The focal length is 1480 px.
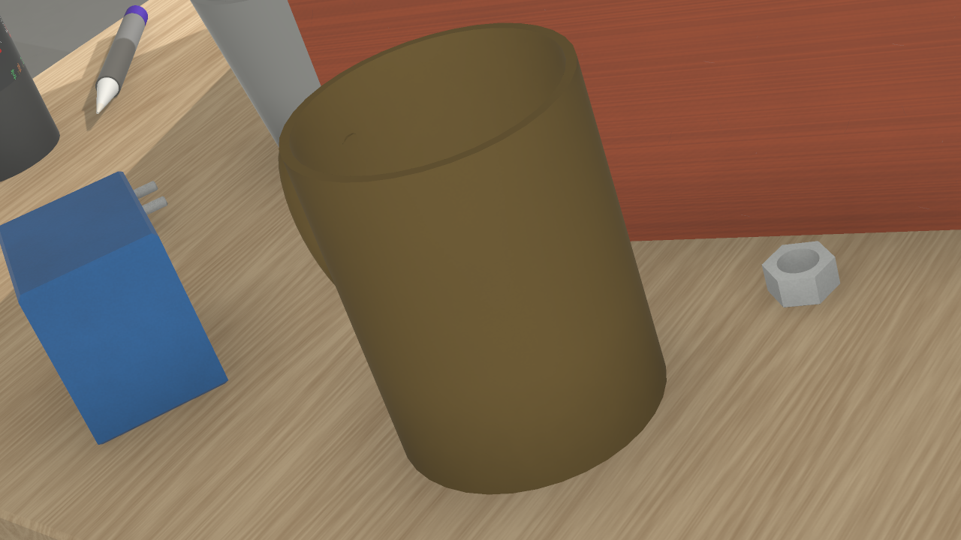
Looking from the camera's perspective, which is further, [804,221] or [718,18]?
[804,221]

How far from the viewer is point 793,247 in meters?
0.458

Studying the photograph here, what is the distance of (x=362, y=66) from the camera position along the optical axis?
427 millimetres

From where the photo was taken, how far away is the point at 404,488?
433mm

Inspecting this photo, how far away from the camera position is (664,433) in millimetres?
419

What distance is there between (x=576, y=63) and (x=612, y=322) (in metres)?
0.071

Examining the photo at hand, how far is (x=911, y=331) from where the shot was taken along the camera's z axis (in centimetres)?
42.5

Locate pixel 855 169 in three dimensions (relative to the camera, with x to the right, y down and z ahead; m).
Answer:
(0.116, -0.031, 0.459)

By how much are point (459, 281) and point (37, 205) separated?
36.3cm

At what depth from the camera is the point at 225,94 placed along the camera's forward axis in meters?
0.725

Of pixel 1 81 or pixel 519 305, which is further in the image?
pixel 1 81

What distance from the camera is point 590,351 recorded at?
40.1 cm

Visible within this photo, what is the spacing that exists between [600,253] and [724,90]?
9.2 centimetres

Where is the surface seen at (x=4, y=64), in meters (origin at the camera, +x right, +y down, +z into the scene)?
(-0.226, -0.097, 0.703)

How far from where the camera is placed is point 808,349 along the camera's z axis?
43.1 centimetres

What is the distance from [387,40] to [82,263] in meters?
0.123

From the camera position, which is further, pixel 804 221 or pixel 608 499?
pixel 804 221

